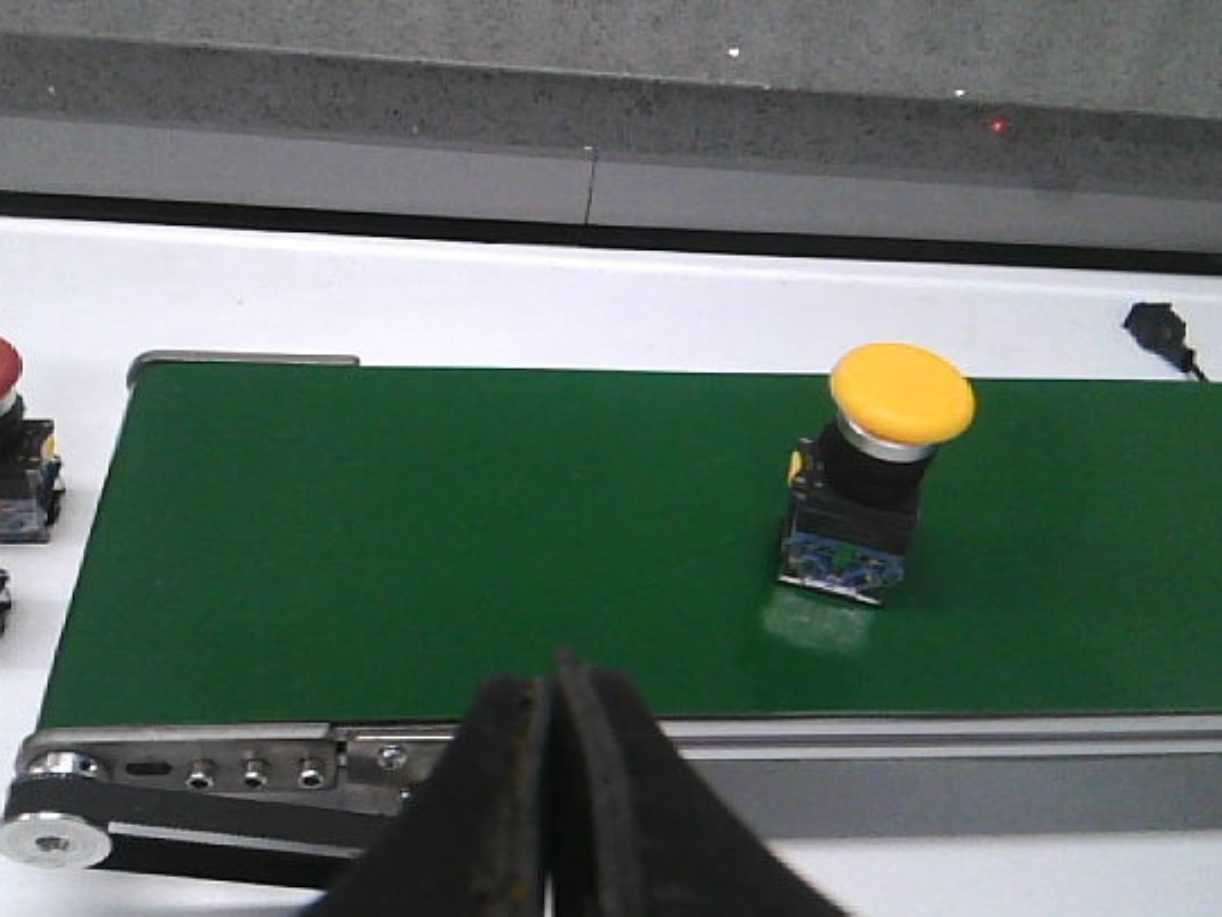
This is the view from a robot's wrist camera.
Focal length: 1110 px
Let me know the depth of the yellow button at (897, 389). 30.5 cm
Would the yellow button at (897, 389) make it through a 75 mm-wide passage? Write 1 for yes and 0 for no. 1
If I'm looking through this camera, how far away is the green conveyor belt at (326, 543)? 34.0 cm
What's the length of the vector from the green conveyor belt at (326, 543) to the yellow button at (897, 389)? 17.3 cm
